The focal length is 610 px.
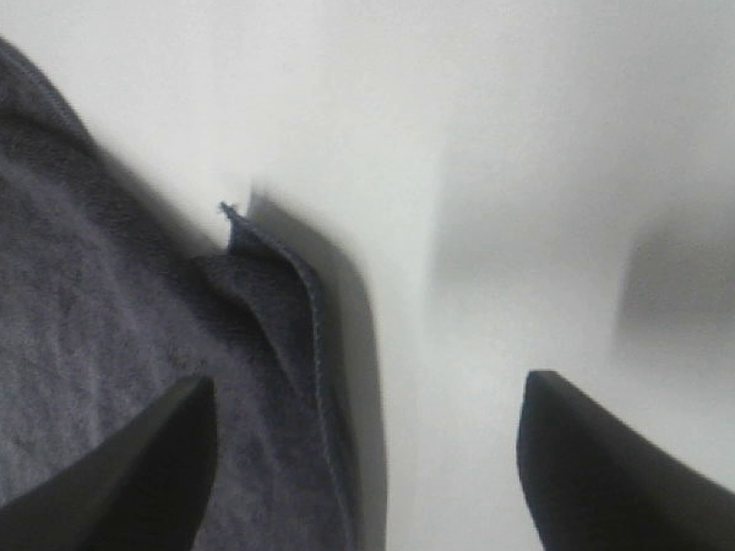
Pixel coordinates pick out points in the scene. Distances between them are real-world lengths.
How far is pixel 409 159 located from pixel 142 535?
10.5 cm

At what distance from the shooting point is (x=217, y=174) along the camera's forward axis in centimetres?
19.2

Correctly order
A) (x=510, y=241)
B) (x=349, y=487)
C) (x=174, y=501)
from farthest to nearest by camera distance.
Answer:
(x=349, y=487) → (x=510, y=241) → (x=174, y=501)

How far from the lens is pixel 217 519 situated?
243 millimetres

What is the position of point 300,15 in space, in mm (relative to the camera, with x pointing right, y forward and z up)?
(-18, 161, 69)

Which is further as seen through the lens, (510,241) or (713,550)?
(510,241)

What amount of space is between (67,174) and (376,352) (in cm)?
12.5

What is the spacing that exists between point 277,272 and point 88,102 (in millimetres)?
95

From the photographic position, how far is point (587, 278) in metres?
0.142

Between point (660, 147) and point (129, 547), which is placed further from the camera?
point (660, 147)

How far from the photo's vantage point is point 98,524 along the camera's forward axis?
0.072 metres

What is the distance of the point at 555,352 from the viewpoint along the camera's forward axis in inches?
5.97

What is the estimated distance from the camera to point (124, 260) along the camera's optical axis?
0.691 feet

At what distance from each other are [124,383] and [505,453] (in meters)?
0.157

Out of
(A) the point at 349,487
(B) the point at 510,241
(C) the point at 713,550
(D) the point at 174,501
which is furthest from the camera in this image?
(A) the point at 349,487

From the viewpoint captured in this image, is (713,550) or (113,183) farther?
(113,183)

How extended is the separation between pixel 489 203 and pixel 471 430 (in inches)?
2.52

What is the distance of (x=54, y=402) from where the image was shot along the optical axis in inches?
11.11

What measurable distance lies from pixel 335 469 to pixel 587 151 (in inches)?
4.78

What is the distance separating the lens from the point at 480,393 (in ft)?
0.544

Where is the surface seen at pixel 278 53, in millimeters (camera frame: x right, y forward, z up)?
(-24, 167, 61)

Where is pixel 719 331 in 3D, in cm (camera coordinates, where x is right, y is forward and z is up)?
(7.4, 13.1, -1.2)

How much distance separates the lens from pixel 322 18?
158mm
